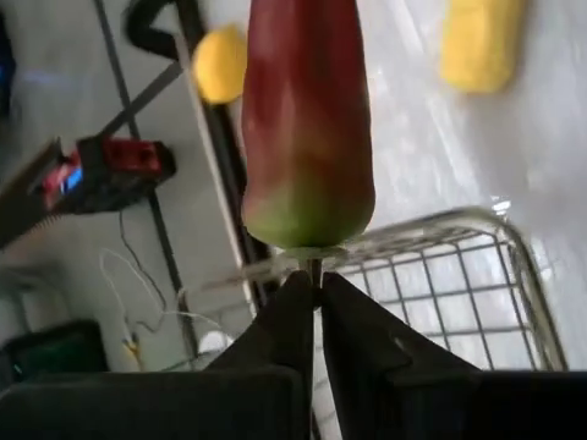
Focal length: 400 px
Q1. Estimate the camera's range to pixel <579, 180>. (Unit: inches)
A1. 9.3in.

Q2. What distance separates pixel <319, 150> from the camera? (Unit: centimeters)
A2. 10.3cm.

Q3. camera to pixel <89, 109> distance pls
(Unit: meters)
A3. 2.213m.

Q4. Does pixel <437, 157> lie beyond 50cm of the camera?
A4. No.

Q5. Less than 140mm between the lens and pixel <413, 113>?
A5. No.

